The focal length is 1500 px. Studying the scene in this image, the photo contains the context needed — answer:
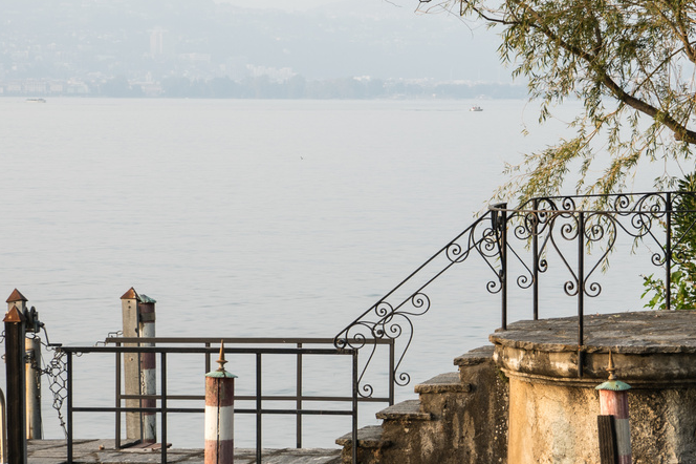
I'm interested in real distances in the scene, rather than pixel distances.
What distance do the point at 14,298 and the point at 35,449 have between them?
1.41 meters

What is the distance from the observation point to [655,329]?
10.9 metres

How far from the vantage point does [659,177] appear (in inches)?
620

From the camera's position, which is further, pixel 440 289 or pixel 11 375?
pixel 440 289

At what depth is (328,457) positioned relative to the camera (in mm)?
11742

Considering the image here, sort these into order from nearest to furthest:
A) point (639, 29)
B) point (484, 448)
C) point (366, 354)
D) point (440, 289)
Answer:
point (484, 448) → point (639, 29) → point (366, 354) → point (440, 289)

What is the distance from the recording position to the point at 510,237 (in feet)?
41.7

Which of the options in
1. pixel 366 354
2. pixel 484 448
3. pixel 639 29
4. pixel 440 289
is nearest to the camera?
pixel 484 448

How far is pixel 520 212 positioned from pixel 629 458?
3.44 m

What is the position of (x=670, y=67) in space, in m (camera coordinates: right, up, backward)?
(3.24, 1.65, -14.91)

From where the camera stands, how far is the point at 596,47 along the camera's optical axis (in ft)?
48.5

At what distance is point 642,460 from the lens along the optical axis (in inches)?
387

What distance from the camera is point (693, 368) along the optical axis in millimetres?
9598

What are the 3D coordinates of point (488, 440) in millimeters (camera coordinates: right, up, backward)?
(1058, -1561, -11166)

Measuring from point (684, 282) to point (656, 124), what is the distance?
6.78 ft

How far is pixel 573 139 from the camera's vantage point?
1516 cm

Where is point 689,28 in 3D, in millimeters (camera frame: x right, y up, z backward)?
(3326, 1977, -14469)

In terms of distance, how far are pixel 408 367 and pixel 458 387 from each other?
14.4 m

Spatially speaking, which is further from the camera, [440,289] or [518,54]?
[440,289]

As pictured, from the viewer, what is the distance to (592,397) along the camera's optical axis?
390 inches

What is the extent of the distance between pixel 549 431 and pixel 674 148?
592cm

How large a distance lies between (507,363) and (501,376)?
64cm
